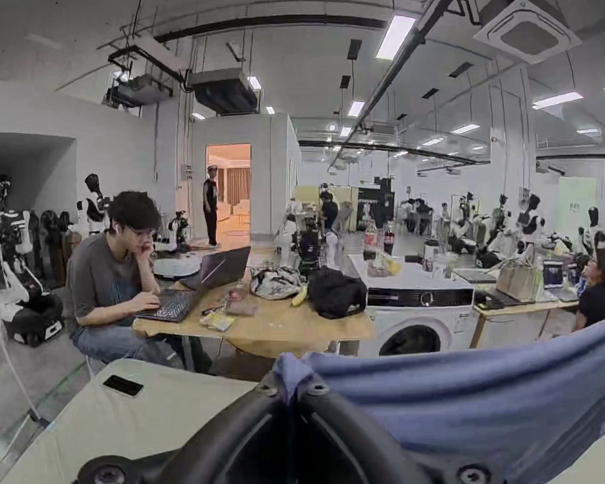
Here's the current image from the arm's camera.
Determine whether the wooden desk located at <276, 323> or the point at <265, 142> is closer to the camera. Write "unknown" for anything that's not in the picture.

the wooden desk located at <276, 323>

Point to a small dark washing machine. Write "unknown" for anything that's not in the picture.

unknown

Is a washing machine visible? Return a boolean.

true

